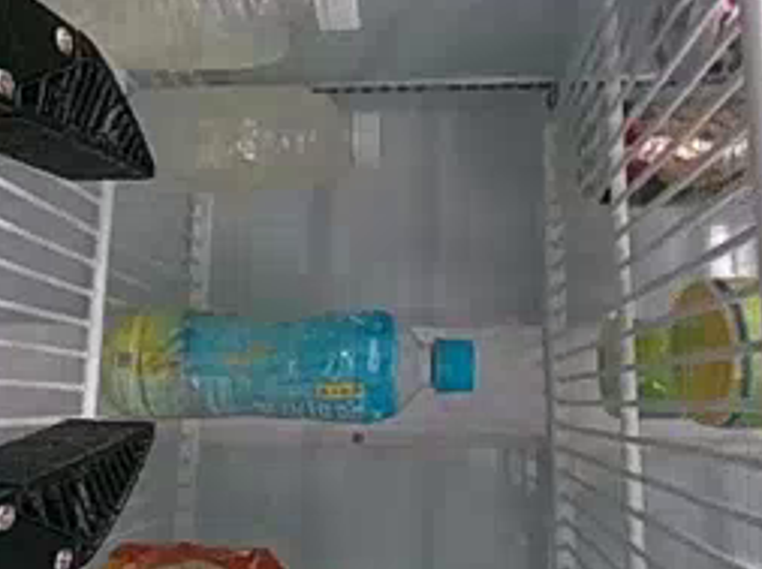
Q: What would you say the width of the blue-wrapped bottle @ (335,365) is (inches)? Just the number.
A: 2
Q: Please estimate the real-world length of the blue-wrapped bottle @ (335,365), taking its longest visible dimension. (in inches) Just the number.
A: 8
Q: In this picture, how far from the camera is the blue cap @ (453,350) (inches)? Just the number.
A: 14
